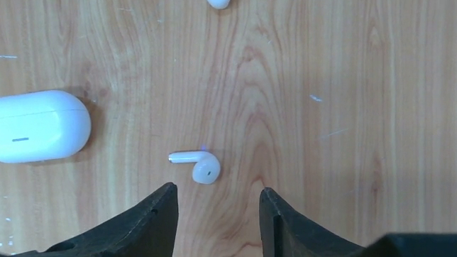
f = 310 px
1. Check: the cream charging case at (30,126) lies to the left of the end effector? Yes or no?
Yes
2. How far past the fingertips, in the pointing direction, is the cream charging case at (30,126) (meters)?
About 0.039 m
